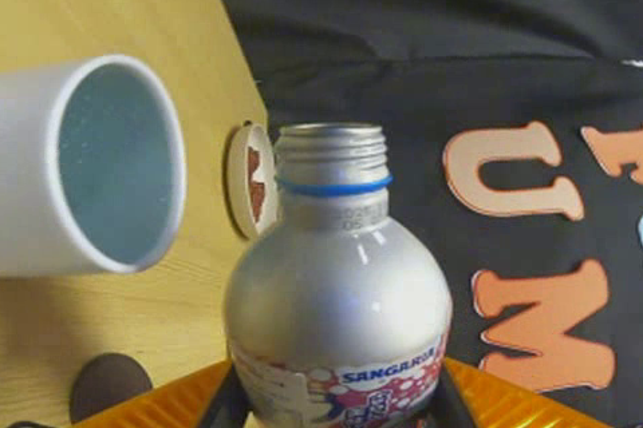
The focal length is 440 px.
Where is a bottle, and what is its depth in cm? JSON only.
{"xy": [338, 306], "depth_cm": 10.0}
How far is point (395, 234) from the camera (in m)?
0.11
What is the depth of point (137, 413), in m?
0.10
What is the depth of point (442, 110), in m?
0.93
